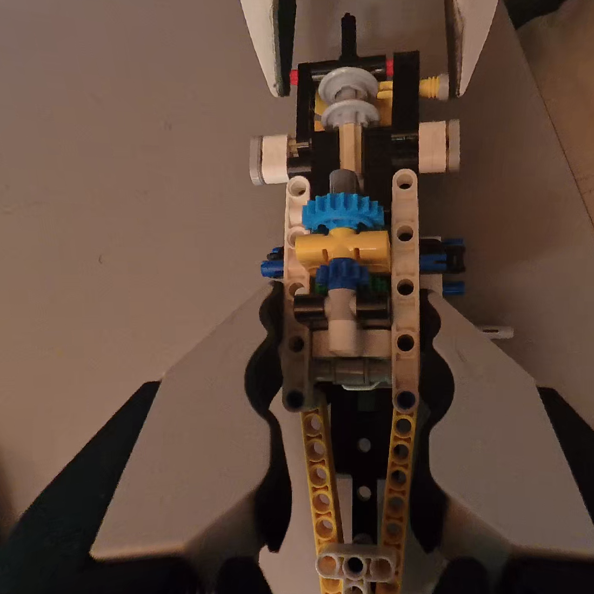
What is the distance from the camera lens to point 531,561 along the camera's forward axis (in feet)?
0.178

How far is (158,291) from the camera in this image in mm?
198

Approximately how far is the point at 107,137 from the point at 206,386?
165 millimetres

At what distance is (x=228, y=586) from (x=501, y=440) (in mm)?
51

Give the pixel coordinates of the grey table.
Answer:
(65, 157)

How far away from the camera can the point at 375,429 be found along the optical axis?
135mm

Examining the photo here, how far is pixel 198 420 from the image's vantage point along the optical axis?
0.086 m

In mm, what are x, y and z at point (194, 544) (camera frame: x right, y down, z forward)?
(-14, 36, 63)

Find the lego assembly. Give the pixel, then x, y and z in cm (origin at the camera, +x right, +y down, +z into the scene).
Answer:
(348, 213), at (1.4, -2.0, 11.1)

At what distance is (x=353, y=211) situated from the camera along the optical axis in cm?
11.1

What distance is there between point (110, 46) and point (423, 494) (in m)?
0.238

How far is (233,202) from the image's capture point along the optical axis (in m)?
0.195

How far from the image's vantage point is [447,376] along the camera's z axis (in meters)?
0.094

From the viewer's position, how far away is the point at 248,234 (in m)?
0.191

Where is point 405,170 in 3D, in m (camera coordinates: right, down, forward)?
(0.033, -0.036, 0.129)
